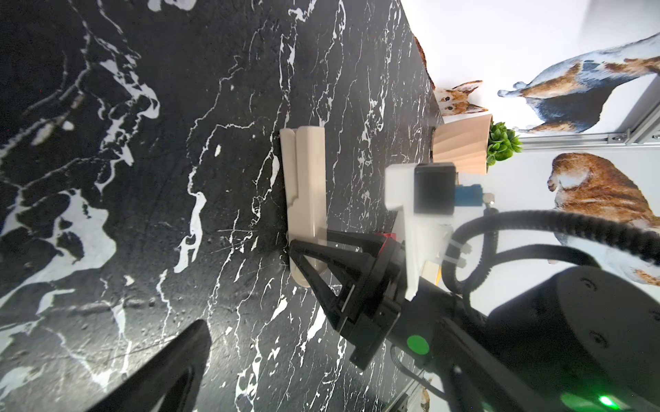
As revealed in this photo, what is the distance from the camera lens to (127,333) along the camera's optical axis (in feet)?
0.442

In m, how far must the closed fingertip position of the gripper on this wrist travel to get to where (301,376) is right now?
0.222

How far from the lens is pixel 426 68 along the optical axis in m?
0.544

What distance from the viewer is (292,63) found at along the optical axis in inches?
8.38

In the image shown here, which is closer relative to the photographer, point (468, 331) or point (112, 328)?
point (112, 328)

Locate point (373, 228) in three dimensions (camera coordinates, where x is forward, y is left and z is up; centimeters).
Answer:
(37.9, -8.5, -4.1)

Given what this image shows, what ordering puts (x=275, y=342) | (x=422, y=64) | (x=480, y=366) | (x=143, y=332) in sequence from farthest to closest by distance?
1. (x=422, y=64)
2. (x=275, y=342)
3. (x=143, y=332)
4. (x=480, y=366)

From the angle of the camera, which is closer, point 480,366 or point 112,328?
point 480,366

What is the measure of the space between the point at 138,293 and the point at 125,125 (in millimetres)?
91

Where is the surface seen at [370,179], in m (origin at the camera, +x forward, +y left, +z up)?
(0.355, -0.074, 0.032)

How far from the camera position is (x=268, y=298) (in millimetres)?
216

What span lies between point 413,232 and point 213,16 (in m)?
0.190

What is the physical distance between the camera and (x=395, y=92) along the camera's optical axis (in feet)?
1.313

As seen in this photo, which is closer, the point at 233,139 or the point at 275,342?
the point at 233,139

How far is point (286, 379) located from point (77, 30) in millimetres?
299

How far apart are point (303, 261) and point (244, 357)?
0.301 feet

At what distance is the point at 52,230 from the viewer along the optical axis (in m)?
0.108

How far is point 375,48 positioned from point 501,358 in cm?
35.6

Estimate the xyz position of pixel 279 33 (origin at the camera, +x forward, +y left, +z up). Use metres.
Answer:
(0.199, 0.037, 0.136)

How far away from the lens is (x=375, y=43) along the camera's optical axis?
0.332 meters

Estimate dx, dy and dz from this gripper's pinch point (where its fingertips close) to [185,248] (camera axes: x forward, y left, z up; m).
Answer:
(0.060, 0.092, 0.020)

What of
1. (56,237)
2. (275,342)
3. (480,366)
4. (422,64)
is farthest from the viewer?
(422,64)

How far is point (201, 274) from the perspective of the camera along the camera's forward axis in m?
0.165

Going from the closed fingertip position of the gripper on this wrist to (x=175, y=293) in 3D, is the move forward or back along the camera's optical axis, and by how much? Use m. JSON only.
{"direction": "forward", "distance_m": 0.058}

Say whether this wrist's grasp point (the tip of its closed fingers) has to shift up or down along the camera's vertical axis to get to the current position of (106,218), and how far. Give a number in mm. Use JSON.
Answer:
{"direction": "up", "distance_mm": 42}

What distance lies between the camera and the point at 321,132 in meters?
0.205

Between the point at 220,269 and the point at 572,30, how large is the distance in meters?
0.628
